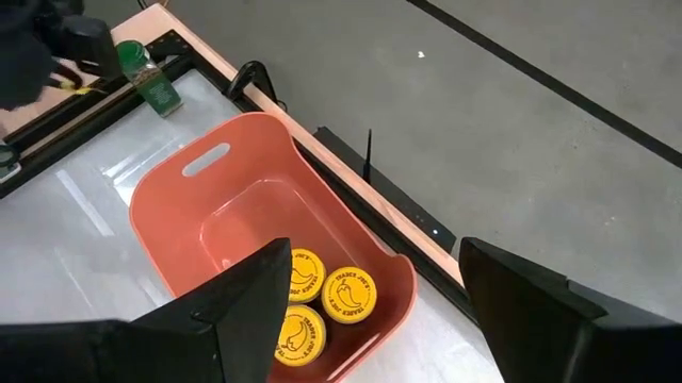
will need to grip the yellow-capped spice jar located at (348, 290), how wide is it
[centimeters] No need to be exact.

5

